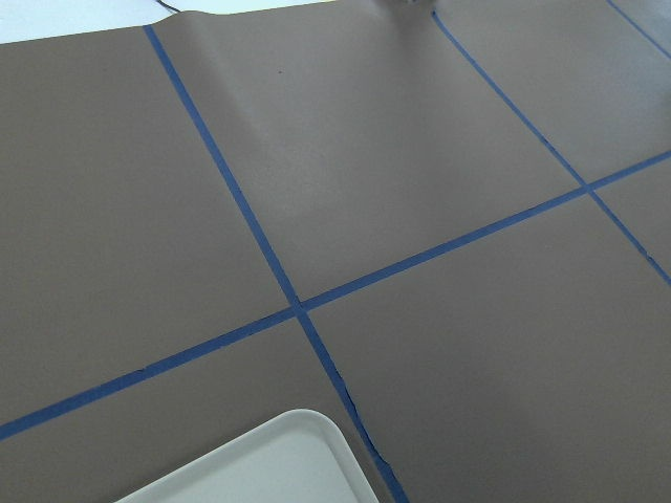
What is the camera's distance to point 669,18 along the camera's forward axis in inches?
35.22

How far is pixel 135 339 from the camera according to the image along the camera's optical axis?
15.07 inches

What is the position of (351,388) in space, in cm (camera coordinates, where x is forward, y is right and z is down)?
(40.1, 1.3, 11.0)

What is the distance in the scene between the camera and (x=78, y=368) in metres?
0.36

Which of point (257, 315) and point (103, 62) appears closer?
point (257, 315)

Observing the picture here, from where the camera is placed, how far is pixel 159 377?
37.2cm

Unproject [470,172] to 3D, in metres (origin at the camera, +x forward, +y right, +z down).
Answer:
(0.564, 0.155, -0.095)

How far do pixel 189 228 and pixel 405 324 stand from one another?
0.704 feet

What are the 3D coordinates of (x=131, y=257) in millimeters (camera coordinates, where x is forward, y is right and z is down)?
(417, -175, 2)

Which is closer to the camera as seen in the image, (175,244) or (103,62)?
(175,244)

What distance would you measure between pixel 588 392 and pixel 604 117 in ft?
1.38

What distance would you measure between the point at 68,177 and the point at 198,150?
0.12 metres

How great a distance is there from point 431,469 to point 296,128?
14.40 inches

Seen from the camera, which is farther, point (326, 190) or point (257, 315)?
point (326, 190)

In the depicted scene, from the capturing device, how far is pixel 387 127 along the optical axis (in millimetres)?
571

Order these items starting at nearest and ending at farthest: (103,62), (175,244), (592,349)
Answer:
(175,244) → (592,349) → (103,62)

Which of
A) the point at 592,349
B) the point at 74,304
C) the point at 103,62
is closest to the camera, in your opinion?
the point at 74,304

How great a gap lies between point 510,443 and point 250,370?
0.22 m

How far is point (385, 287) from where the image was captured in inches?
18.03

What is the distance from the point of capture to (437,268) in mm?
483

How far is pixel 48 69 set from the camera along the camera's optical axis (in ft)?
1.65

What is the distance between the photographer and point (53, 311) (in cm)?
38.0

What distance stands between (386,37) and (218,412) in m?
0.53
